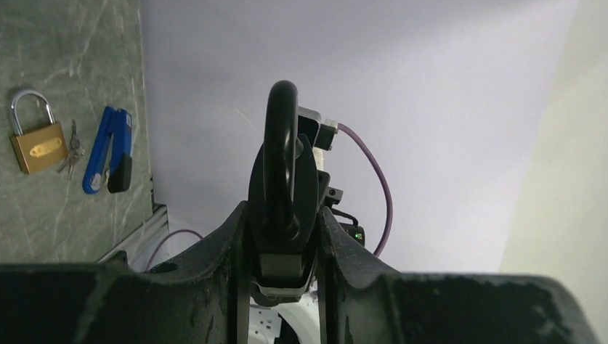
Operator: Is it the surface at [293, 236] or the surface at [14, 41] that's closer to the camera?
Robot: surface at [293, 236]
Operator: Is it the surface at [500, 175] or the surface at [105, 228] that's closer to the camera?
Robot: surface at [105, 228]
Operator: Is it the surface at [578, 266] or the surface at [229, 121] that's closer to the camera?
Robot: surface at [229, 121]
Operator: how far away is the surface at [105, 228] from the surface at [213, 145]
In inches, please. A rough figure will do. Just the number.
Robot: 11
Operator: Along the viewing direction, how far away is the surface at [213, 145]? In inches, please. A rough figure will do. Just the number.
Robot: 29
